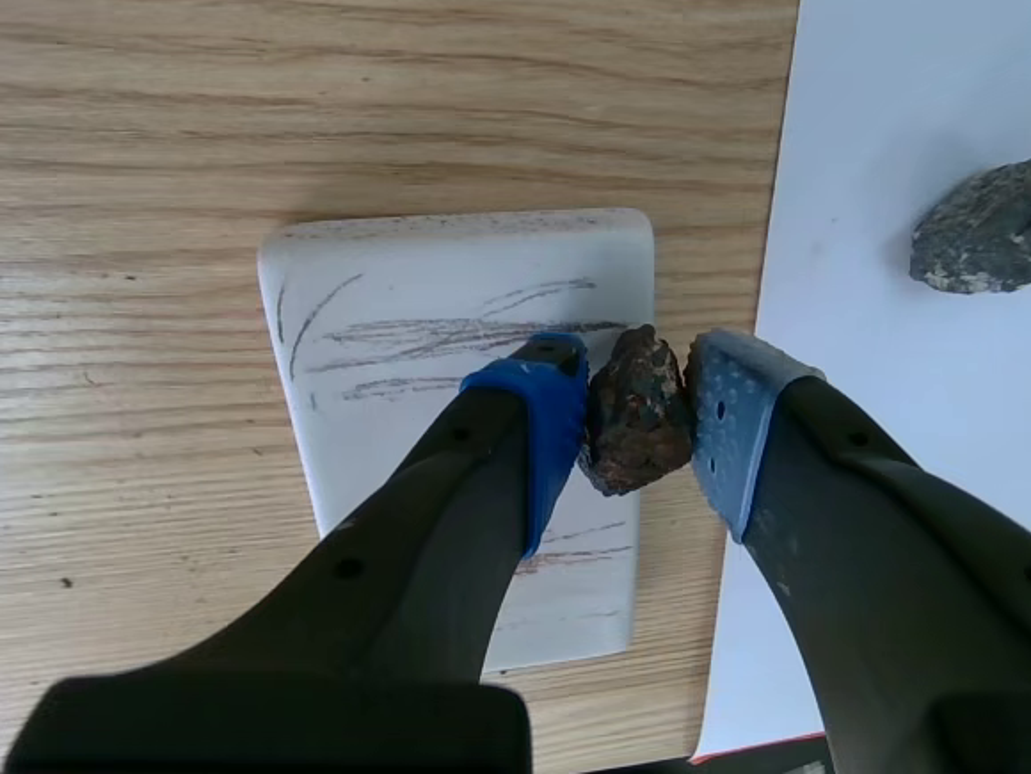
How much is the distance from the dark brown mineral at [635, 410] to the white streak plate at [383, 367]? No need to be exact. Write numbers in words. four centimetres
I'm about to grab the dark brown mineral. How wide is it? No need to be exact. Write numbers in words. two centimetres
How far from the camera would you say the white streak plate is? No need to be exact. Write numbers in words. twelve centimetres
